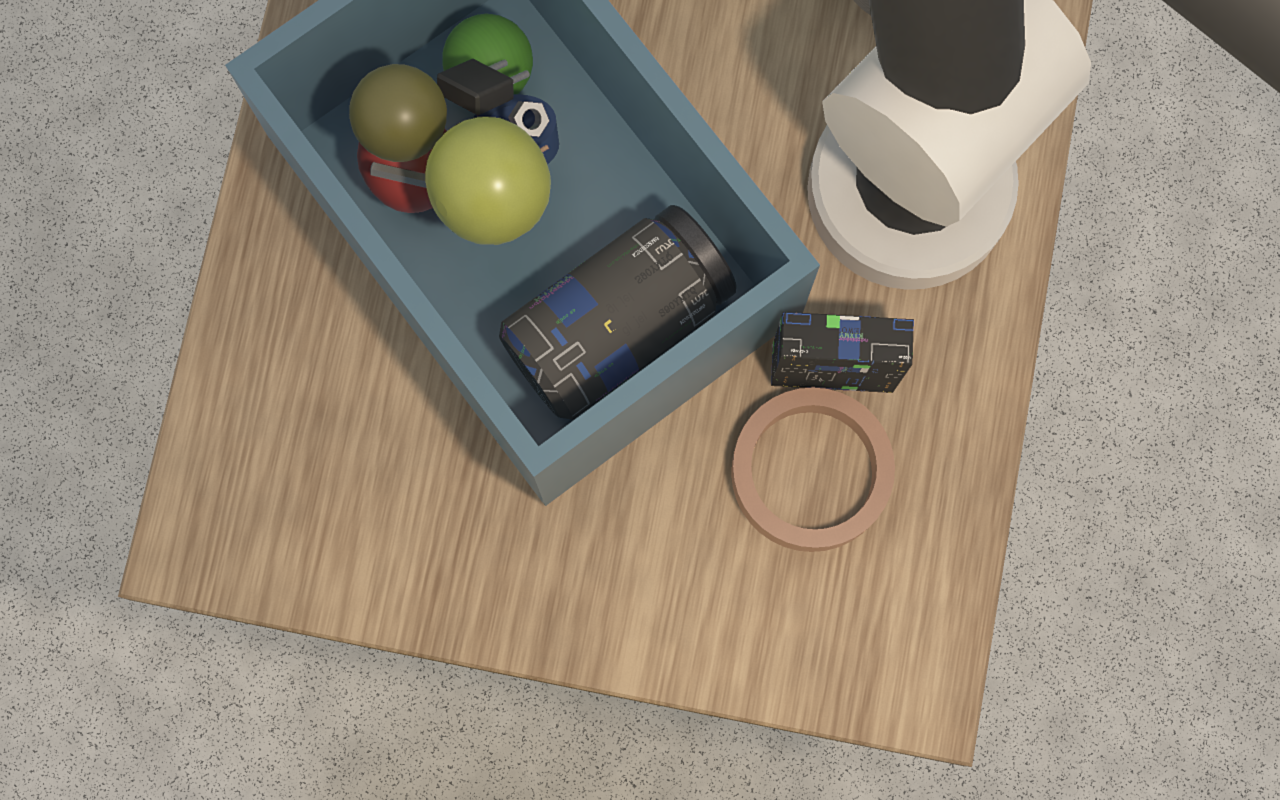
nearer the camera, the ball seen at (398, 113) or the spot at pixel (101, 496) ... The ball seen at (398, 113)
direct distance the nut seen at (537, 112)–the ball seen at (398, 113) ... 8.6 cm
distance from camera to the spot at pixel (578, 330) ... 105.1 cm
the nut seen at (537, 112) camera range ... 106.7 cm
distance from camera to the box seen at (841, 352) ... 103.9 cm
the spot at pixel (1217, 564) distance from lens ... 193.4 cm
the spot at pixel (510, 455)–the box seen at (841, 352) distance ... 20.6 cm
